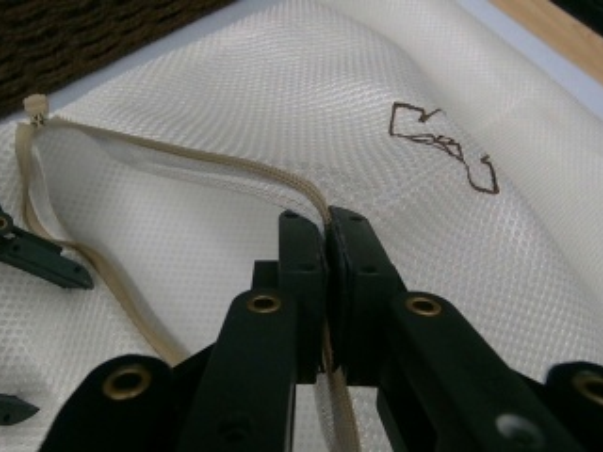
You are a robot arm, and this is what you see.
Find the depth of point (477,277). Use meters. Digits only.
0.20
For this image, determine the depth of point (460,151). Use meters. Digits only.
0.23
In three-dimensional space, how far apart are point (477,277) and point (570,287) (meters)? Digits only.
0.05
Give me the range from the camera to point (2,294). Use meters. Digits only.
0.19
